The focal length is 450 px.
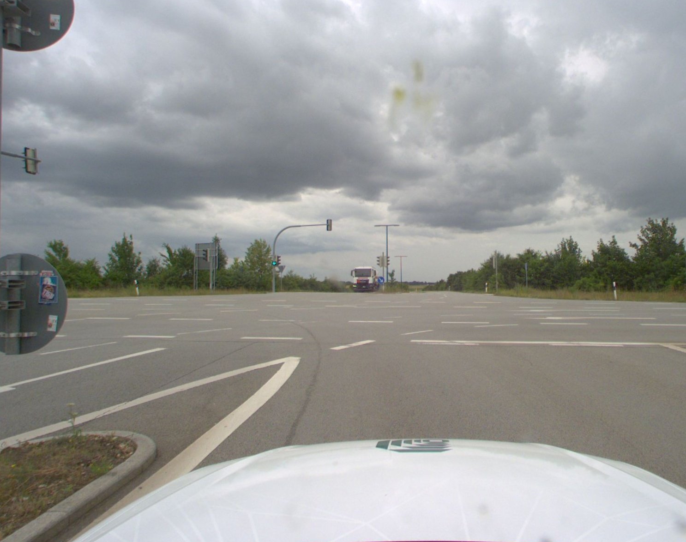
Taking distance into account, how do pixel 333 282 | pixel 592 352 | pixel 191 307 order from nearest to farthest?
pixel 592 352
pixel 191 307
pixel 333 282

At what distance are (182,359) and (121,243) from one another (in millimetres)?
38200

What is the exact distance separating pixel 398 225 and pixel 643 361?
38070 mm

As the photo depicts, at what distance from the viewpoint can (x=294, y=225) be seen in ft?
136

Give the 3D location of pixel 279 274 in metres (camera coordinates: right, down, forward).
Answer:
(-6.14, 0.39, 47.54)

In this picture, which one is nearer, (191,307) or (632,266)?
(191,307)

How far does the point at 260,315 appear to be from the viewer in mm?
16970

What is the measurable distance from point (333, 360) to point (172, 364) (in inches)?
105

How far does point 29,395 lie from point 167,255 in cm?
4099

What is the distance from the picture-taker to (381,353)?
8.54 meters

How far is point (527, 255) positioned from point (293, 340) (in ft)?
128

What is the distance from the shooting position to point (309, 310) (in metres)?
19.0

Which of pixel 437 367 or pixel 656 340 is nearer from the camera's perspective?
pixel 437 367

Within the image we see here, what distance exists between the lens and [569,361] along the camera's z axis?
287 inches

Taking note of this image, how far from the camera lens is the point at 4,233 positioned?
3609 millimetres

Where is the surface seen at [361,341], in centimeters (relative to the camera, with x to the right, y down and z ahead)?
(47, 156, 1008)

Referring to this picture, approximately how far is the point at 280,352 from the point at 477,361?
12.2 feet

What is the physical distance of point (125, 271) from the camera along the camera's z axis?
42.8 m

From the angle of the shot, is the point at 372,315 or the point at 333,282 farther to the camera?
the point at 333,282

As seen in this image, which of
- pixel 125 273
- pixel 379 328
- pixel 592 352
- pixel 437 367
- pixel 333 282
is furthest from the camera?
pixel 333 282

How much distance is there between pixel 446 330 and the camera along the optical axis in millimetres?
11774

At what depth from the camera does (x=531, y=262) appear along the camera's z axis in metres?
41.4

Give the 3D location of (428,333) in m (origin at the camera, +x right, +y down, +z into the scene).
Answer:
(2.22, 1.57, 11.22)
